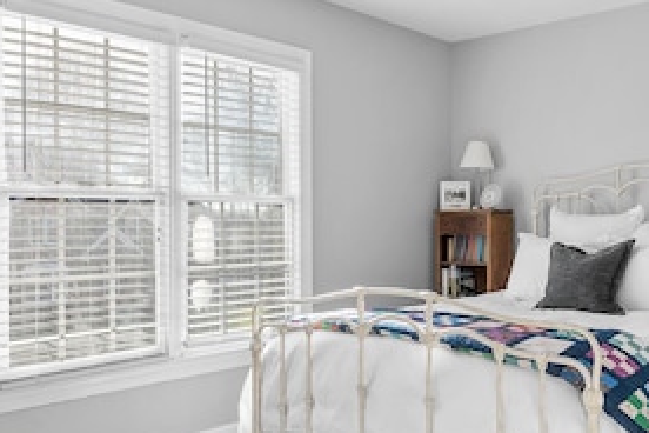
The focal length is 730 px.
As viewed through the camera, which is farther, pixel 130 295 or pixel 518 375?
pixel 130 295

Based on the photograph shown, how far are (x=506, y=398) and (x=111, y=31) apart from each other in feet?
8.61

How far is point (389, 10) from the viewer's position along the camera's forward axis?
484 centimetres

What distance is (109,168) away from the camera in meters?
3.82

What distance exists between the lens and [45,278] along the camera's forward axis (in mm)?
3624

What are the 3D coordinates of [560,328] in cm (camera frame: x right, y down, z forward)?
(79, 38, 235)

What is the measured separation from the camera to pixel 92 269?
3781 millimetres

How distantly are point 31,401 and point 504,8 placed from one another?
3.43 metres

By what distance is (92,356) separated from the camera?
377cm

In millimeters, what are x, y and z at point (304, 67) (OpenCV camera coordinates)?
(-92, -909, 4588)

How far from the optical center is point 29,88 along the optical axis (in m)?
3.58

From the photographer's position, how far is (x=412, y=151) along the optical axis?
5.27 meters

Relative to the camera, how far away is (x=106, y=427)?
3804 millimetres

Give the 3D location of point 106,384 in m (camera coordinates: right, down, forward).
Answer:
(-0.99, 0.80, 3.78)

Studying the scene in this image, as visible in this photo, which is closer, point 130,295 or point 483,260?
point 130,295

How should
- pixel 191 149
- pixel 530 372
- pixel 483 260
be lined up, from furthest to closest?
1. pixel 483 260
2. pixel 191 149
3. pixel 530 372

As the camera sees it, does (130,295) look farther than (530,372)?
Yes

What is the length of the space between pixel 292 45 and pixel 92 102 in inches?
49.9

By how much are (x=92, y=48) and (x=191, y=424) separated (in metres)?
1.96

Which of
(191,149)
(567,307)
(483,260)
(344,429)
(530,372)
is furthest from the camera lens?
(483,260)

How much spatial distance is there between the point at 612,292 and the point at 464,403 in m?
1.38

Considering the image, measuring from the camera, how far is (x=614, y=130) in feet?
14.8

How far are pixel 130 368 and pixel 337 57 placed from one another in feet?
7.32
